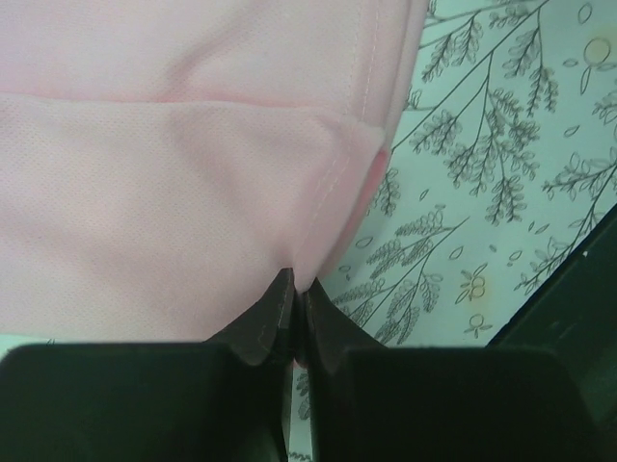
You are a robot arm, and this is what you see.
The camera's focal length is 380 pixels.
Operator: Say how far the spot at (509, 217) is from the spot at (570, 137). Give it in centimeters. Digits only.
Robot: 3.6
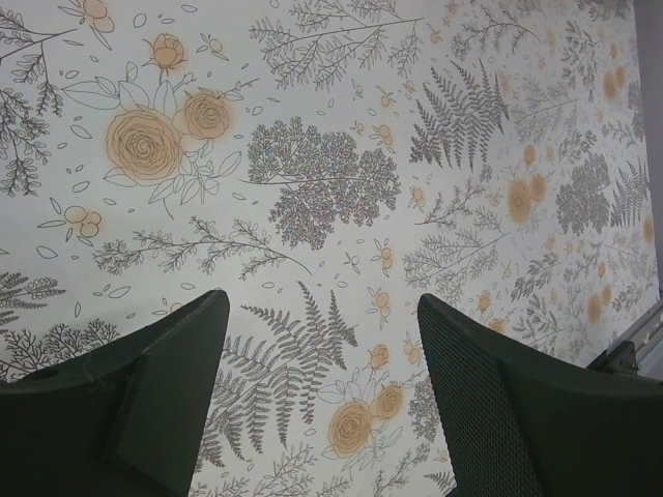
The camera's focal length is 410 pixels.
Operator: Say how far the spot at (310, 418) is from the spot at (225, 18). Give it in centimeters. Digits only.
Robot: 26.6
